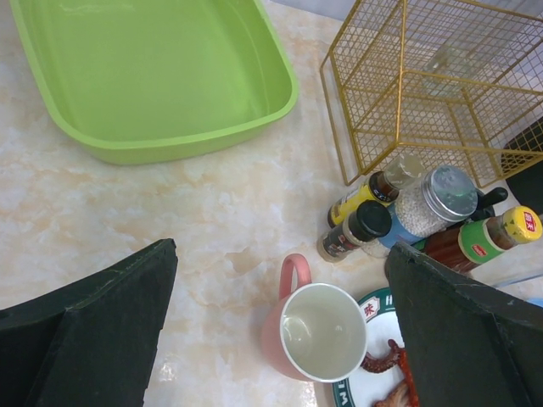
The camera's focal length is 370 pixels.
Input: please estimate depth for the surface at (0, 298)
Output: The depth is 0.337 meters.
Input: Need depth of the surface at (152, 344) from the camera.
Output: Depth: 0.124 meters.
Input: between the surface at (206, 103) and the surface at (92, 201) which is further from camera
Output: The surface at (206, 103), it's more distant.
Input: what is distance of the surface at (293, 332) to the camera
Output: Maybe 0.405 meters.
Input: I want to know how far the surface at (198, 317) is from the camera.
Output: Maybe 0.382 meters.
